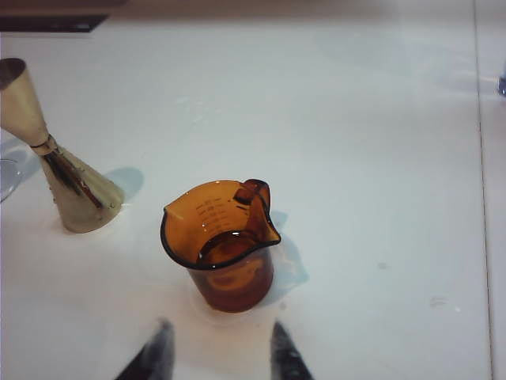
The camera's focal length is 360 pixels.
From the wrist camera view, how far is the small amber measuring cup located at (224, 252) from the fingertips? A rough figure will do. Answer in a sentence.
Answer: The distance from the fingertips to the small amber measuring cup located at (224, 252) is 14 cm.
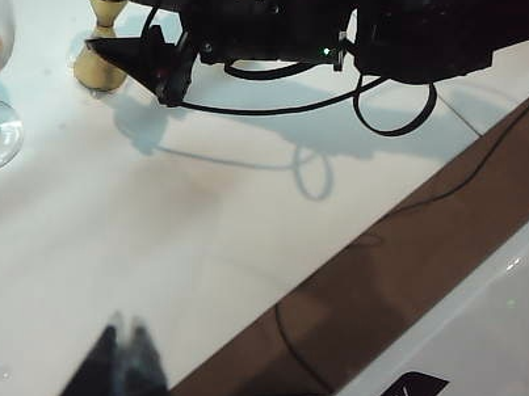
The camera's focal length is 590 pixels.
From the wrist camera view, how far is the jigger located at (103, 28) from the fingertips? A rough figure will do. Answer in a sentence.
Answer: The distance from the fingertips to the jigger located at (103, 28) is 45 cm.
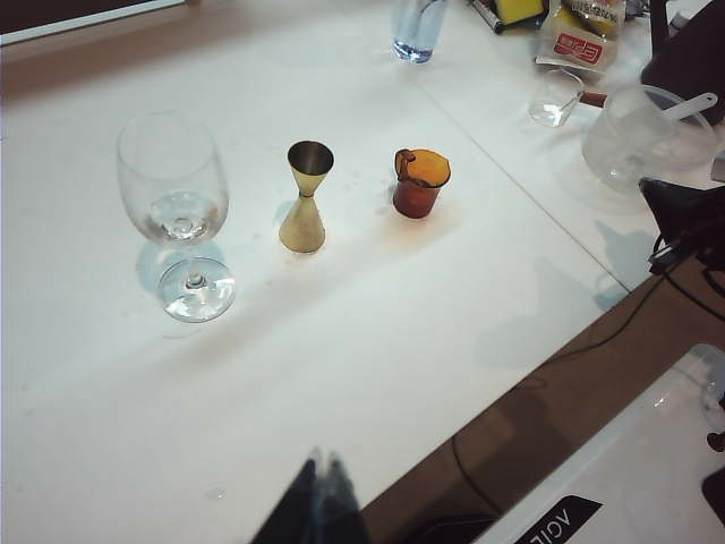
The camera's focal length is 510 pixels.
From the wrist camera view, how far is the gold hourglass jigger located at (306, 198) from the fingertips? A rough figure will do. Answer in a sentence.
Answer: The distance from the fingertips to the gold hourglass jigger located at (306, 198) is 45 cm.
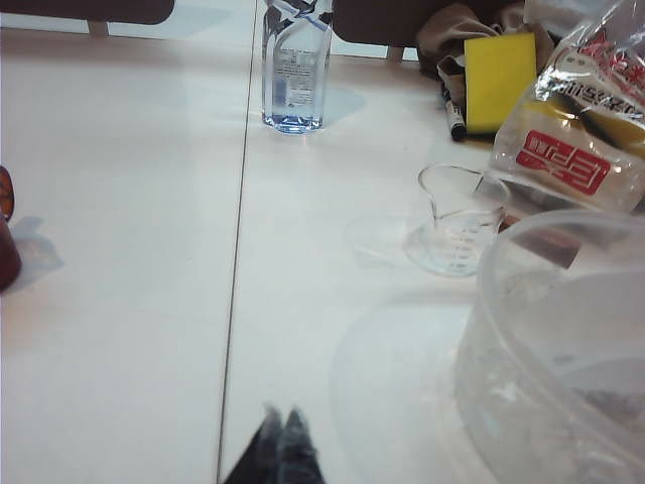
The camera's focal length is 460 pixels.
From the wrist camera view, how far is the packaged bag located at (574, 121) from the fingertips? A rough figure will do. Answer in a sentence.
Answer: The distance from the fingertips to the packaged bag located at (574, 121) is 34 cm.
